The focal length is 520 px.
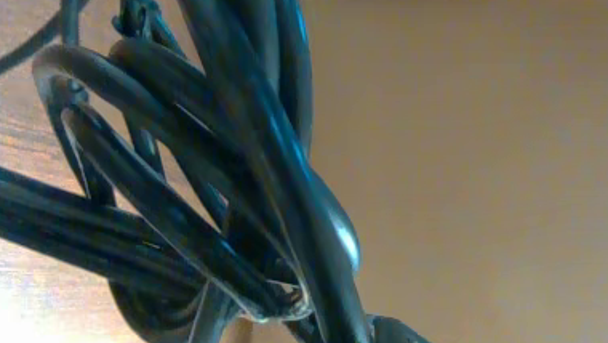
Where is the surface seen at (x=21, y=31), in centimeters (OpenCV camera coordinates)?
(-24.4, -12.2, 48.1)

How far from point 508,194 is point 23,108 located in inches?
26.26

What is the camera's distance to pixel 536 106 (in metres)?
0.81

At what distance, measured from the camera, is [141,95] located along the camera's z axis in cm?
9.9

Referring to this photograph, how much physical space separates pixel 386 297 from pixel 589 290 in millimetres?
318

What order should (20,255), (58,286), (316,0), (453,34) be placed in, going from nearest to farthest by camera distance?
(20,255)
(58,286)
(453,34)
(316,0)

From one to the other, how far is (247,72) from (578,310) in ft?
2.71

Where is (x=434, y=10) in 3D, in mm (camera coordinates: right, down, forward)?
(236, -290, 910)

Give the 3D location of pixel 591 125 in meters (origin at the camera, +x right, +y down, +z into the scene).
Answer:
(0.457, -0.073, 0.775)

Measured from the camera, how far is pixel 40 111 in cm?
50.6

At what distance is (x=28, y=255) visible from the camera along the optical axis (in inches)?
20.04

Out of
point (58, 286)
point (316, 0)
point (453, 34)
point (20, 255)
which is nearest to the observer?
point (20, 255)

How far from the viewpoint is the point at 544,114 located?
2.645ft

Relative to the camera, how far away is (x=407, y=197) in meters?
0.87

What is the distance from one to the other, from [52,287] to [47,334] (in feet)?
0.15

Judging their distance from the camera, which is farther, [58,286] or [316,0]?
[316,0]

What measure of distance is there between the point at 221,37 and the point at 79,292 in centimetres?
55.5

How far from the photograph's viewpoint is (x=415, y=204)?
0.87 metres

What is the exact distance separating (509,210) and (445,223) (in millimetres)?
105

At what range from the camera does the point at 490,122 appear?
83.9 cm

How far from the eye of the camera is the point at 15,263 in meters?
0.50

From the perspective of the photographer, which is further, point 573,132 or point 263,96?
point 573,132
